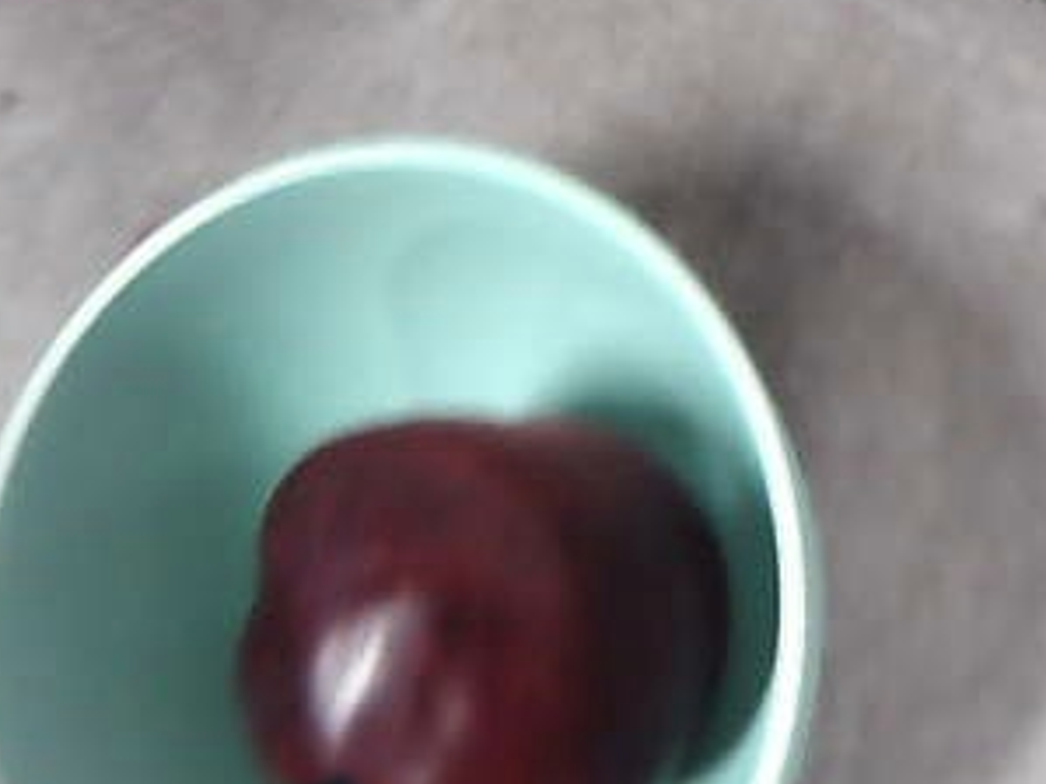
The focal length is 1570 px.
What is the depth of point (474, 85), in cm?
26.8
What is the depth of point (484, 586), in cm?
19.3
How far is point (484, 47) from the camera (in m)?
0.268
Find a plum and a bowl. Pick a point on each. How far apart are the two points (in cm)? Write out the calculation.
Plum: at (488, 635), depth ≈ 19.2 cm
Bowl: at (138, 418), depth ≈ 23.1 cm
Offset in the image plane ≈ 6.3 cm
Depth offset = 23.1 - 19.2 = 3.9 cm
Distance = sqrt(offset in the image plane^2 + depth offset^2) = sqrt(6.3^2 + 3.9^2) = 7.4 cm
